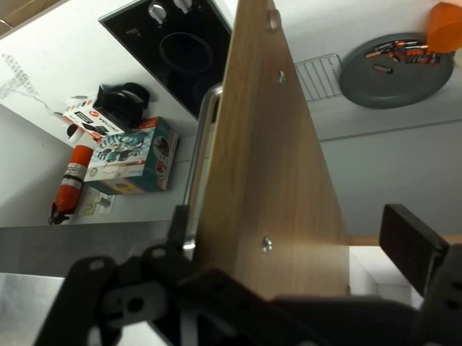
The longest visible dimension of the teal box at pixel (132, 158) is 33.0 centimeters.
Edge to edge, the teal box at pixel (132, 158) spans 22.8 centimeters.
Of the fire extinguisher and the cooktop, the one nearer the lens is the cooktop.
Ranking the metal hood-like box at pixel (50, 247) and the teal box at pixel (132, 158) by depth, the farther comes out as the teal box.
